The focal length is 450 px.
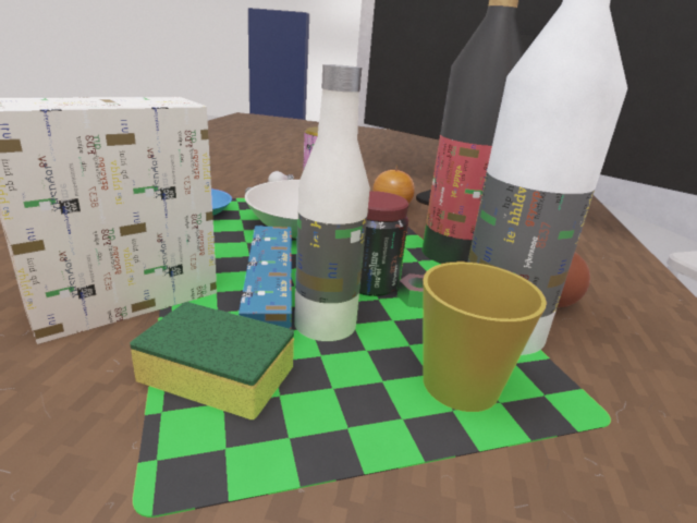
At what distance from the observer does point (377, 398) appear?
13.92 inches

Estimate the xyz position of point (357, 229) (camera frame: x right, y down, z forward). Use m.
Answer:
(0.008, -0.027, 0.378)

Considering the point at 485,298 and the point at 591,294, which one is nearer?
the point at 485,298

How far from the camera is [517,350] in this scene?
0.320m

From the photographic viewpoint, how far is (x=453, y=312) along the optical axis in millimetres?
306

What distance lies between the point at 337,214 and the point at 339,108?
8.0cm

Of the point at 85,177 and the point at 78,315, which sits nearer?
the point at 85,177

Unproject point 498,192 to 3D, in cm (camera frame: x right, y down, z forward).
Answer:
(12.5, -5.8, 37.8)

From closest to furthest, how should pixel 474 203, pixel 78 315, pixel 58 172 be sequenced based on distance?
pixel 58 172, pixel 78 315, pixel 474 203

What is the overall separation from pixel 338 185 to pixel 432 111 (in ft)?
1.813

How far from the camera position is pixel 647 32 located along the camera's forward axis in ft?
1.969

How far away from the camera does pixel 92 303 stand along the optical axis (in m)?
0.396

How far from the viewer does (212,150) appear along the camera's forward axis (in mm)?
1052

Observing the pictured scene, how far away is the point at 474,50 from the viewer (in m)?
0.491

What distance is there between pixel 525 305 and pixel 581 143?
127 mm

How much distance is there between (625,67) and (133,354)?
701 millimetres

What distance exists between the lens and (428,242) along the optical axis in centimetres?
59.5

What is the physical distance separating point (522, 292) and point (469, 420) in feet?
0.347

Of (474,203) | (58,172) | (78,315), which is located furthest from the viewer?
(474,203)

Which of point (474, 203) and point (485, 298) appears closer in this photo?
point (485, 298)

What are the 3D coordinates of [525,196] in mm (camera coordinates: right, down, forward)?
(141, -52, 361)

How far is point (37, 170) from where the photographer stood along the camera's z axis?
33.3 cm

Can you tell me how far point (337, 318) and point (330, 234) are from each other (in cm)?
8.2
